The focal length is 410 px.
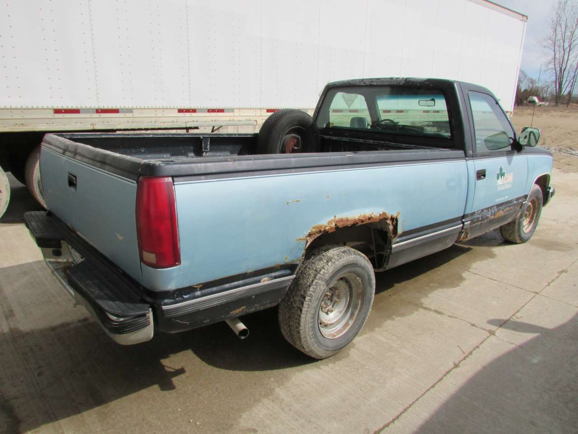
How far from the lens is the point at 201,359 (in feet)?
9.48

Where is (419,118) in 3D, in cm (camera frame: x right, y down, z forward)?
(126, -95, 398)

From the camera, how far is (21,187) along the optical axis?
326 inches

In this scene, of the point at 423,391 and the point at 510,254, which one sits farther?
the point at 510,254

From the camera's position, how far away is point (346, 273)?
2.81m

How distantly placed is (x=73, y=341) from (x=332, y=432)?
6.53ft

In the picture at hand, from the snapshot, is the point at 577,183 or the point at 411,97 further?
the point at 577,183

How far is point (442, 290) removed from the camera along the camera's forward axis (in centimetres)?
405

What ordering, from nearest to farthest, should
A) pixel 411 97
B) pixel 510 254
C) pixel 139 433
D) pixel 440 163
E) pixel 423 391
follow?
pixel 139 433
pixel 423 391
pixel 440 163
pixel 411 97
pixel 510 254

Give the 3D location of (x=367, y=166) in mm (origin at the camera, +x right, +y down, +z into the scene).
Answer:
(529, -339, 2779)

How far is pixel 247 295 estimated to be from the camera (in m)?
2.32

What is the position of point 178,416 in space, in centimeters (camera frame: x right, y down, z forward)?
(-63, 113, 235)

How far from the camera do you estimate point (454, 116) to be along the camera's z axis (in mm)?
3656

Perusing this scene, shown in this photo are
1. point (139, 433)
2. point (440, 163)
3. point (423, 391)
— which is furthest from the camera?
point (440, 163)

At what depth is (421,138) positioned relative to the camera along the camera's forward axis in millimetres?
3918

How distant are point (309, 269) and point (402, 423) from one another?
1.02m

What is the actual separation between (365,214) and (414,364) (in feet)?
3.62

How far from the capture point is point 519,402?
8.37ft

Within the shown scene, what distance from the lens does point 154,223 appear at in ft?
6.28

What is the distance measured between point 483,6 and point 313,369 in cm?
1180

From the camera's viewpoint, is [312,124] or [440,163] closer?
[440,163]

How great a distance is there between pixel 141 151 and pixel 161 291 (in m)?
1.97

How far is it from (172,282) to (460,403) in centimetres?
187
